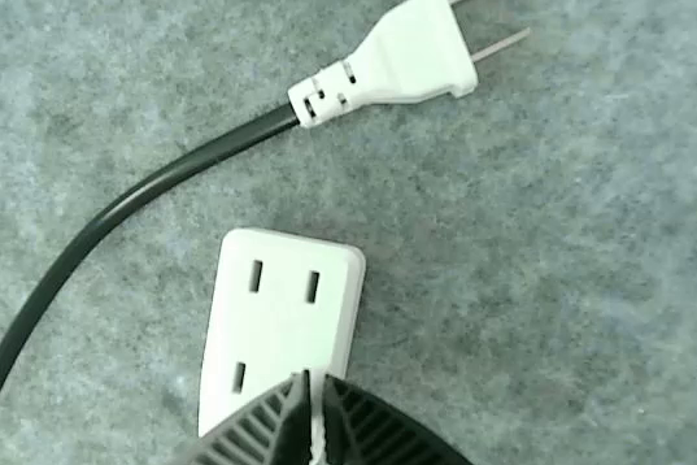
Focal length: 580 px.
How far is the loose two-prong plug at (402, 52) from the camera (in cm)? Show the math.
Actual size ≈ 2.0 cm
Opposite edges: (378, 23), (439, 95)
Size in the image = sqrt((439 - 378)^2 + (95 - 23)^2) = 94 px
Distance = focal length * actual size / size in the image = 580 * 2.0 / 94 = 12.3 cm
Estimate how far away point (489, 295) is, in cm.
13.7
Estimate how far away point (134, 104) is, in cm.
14.2
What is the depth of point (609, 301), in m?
0.13
